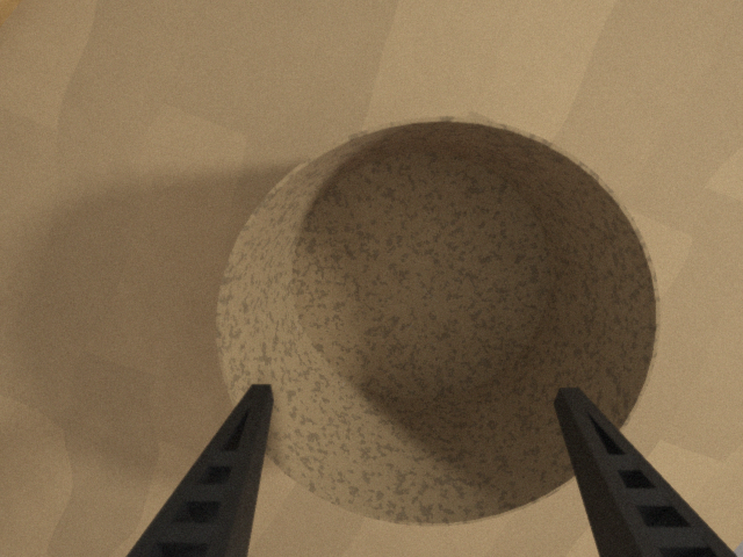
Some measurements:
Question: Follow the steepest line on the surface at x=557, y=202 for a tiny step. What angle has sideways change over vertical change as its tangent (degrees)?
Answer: ~8 deg

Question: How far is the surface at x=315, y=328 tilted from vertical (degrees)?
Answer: ~90 deg

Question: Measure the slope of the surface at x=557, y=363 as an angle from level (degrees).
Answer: ~82 deg

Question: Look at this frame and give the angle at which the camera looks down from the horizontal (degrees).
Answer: ~74 deg

